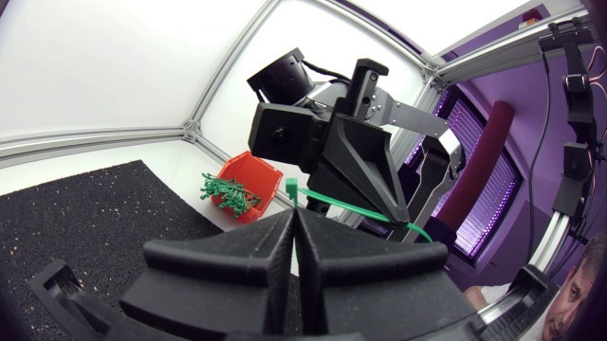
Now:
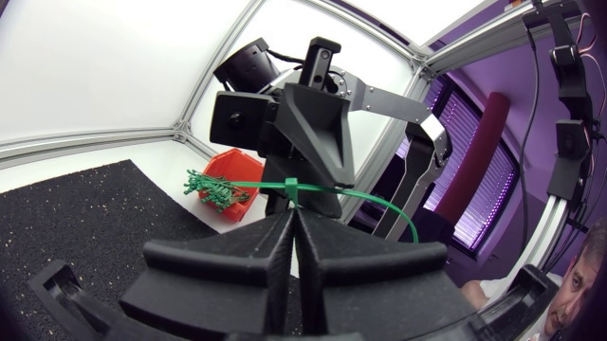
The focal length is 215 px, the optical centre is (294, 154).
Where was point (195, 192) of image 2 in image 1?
[210, 196]
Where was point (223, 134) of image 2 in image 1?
[266, 148]
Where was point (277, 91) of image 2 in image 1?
[312, 103]
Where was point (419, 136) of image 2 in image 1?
[436, 149]
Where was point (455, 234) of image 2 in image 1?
[456, 241]
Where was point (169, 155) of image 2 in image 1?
[179, 156]
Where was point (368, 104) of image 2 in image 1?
[394, 119]
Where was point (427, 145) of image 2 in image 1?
[443, 158]
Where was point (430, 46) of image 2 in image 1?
[442, 57]
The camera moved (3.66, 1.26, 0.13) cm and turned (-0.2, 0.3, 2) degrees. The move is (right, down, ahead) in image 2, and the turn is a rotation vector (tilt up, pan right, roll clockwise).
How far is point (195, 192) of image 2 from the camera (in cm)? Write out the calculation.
Match in image 1: (210, 196)
Lens distortion: too large to triangulate
Depth by eye ≈ 53.9 cm
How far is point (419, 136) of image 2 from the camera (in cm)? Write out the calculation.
Match in image 1: (436, 149)
Lens distortion: too large to triangulate
Depth by eye ≈ 34.2 cm
